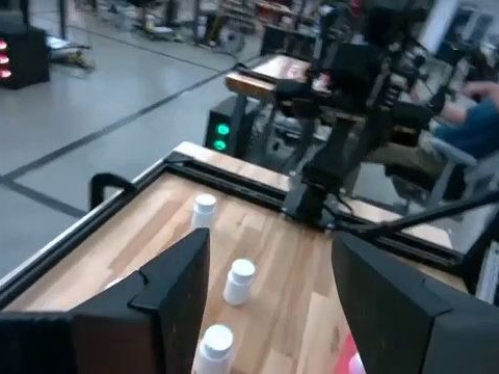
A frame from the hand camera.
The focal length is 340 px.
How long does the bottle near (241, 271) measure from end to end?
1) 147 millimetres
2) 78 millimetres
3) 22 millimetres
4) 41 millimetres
2
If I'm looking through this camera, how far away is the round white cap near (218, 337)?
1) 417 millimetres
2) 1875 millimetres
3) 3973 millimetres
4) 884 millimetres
1
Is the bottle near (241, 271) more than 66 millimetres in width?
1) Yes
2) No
2
